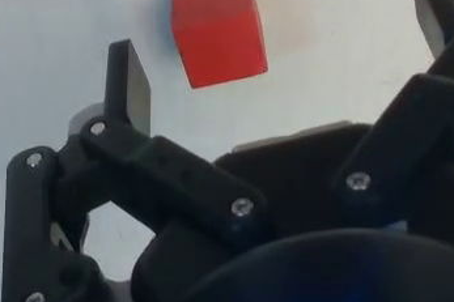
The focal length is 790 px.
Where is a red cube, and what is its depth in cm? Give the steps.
Location: (216, 21)
Edges: (174, 38), (259, 19)
Span in pixels = sqrt((259 - 174)**2 + (38 - 19)**2) = 87 px
True span ~ 5.2 cm
Distance from the camera = focal length * true span / span in pixels = 790 * 5.2 / 87 = 47.2 cm
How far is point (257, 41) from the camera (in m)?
0.472
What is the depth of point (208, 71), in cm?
48.9
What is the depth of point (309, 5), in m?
0.515
